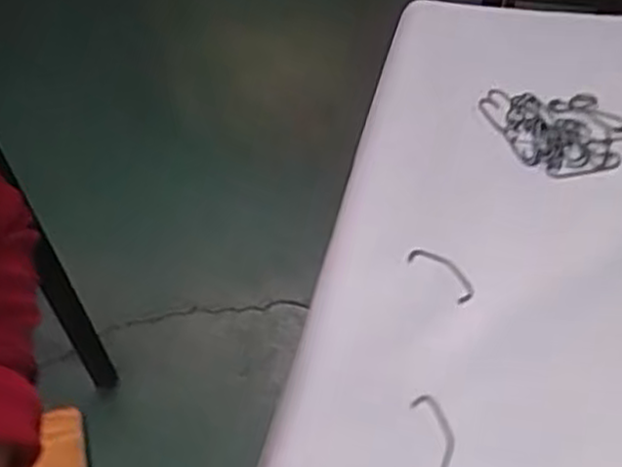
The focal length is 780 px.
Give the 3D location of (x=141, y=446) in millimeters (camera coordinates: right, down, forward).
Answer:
(-265, 333, 1219)

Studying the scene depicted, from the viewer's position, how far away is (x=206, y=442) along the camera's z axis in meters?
1.211

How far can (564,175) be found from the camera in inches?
18.87

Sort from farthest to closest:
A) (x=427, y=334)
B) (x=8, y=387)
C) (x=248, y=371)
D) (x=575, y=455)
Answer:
(x=248, y=371)
(x=427, y=334)
(x=575, y=455)
(x=8, y=387)

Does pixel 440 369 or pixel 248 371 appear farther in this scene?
pixel 248 371

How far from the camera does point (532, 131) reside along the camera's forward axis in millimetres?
498

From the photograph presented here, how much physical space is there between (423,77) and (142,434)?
88.6 cm

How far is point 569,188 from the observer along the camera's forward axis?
1.554 ft

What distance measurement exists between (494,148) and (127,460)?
2.974ft

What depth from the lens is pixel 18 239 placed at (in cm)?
34.8

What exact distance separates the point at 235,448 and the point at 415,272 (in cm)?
83.9

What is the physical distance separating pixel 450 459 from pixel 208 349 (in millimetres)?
991

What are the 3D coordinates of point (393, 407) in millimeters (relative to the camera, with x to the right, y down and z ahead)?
(40, 85, 382)

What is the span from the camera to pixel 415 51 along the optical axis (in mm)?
553

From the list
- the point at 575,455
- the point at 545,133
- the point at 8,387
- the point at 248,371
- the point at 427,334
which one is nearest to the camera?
the point at 8,387

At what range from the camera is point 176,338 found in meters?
1.352

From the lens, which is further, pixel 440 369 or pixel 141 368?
pixel 141 368

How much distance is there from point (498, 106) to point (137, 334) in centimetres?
97.4

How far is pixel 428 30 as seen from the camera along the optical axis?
566 millimetres

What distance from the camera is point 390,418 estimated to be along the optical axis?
1.241 feet

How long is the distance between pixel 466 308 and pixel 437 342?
28mm

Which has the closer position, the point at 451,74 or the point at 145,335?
the point at 451,74

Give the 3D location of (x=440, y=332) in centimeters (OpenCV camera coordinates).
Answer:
(6.9, 5.2, 41.1)
